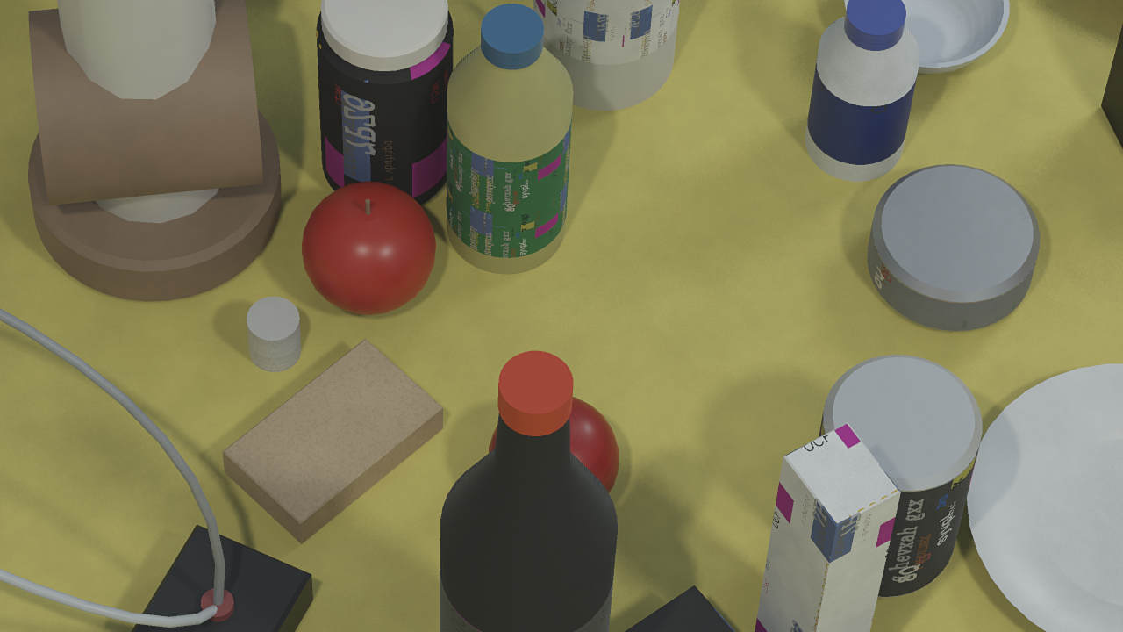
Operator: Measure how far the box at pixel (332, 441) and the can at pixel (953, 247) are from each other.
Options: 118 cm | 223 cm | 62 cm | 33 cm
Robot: 33 cm
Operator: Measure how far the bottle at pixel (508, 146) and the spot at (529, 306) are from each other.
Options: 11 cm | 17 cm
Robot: 11 cm
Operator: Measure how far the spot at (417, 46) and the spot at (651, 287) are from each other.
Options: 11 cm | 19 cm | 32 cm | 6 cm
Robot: 19 cm
